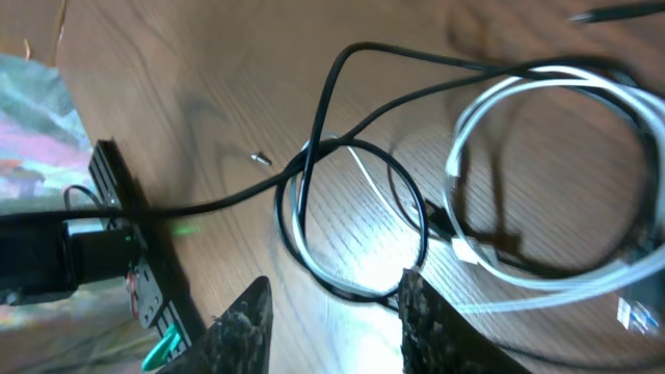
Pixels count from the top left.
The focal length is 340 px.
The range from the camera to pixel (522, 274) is 8 inches.
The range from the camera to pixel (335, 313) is 11 inches.
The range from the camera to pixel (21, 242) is 14 inches.
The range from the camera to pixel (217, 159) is 15 inches.
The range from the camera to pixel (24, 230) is 14 inches.
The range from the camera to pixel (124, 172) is 20 inches.
